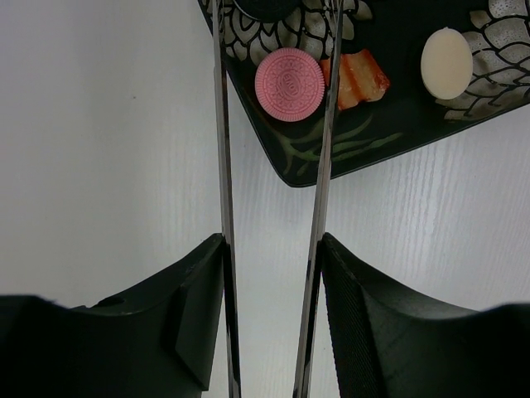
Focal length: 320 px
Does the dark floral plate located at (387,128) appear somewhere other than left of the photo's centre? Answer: yes
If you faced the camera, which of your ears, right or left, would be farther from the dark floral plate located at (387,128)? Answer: right
